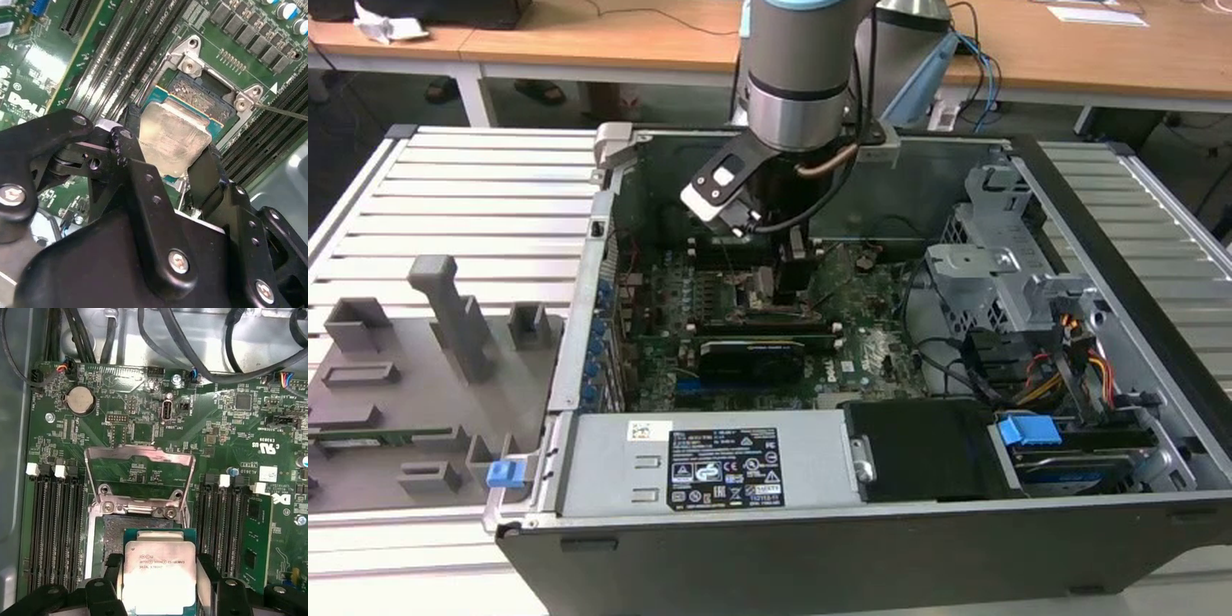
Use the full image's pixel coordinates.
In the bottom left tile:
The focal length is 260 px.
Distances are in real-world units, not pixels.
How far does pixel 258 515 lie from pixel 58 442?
0.501ft

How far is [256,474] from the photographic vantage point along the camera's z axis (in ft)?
0.635

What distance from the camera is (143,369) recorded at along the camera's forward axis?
194 mm

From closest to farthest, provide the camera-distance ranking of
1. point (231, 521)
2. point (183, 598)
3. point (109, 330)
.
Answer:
point (183, 598) < point (231, 521) < point (109, 330)

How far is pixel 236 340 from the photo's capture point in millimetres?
208

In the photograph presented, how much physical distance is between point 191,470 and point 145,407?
58 millimetres

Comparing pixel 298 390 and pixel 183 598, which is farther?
pixel 298 390

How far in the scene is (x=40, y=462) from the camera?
0.191 meters

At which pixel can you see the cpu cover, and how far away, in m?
[133, 453], 0.191 m

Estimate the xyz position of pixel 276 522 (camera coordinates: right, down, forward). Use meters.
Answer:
(0.092, 0.046, 0.193)

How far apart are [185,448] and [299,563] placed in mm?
122

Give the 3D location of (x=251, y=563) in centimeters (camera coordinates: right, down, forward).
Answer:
(6.6, 6.8, 17.3)

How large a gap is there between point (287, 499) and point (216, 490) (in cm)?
5.6

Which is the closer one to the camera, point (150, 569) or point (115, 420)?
point (150, 569)

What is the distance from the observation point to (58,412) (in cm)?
19.3

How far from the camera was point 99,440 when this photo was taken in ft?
0.632

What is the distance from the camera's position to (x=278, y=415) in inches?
7.24

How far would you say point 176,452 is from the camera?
7.60 inches
